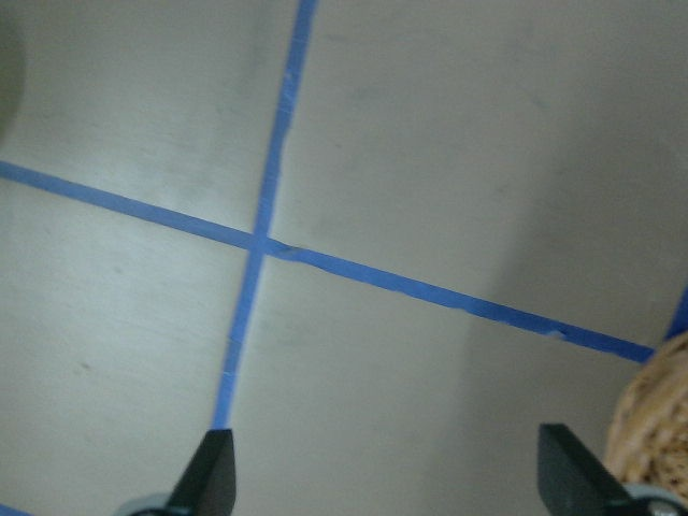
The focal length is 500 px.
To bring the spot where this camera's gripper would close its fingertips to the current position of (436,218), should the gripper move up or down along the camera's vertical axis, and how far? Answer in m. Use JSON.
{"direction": "up", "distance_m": 0.079}

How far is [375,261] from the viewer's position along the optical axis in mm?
285

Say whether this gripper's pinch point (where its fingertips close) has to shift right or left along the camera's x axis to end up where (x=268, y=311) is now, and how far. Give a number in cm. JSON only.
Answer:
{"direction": "left", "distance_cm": 5.8}

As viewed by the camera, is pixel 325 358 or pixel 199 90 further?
pixel 325 358

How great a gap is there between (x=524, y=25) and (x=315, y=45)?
107mm

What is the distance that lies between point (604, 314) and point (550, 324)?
29 mm

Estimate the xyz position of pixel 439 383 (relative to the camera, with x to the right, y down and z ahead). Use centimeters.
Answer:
(5.5, 7.4, 29.5)

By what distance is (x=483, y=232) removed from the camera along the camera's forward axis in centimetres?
27.5

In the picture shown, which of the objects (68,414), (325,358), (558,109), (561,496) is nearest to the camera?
(561,496)

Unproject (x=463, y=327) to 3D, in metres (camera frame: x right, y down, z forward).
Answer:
(0.067, 0.040, 0.287)

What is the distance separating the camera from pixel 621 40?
24.9 cm

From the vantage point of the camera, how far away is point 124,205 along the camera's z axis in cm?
29.6

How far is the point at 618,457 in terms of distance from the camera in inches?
8.61

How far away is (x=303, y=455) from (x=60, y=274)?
0.189 meters

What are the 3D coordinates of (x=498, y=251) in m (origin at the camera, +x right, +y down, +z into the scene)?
(0.084, -0.004, 0.276)

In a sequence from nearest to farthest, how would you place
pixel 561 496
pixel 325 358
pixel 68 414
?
pixel 561 496 → pixel 325 358 → pixel 68 414

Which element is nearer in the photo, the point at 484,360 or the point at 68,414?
the point at 484,360

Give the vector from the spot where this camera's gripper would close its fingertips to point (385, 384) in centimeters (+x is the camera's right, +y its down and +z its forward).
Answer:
(1.2, 1.8, 13.9)

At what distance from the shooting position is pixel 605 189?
10.39 inches

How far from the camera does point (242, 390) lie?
31.1 centimetres

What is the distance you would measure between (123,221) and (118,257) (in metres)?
0.022

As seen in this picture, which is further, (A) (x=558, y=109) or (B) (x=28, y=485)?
(B) (x=28, y=485)

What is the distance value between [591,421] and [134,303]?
0.922 ft

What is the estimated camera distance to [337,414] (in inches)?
12.08

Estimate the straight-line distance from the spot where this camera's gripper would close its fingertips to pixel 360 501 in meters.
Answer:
0.184

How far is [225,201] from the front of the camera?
28.9 centimetres

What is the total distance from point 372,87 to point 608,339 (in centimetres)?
19.0
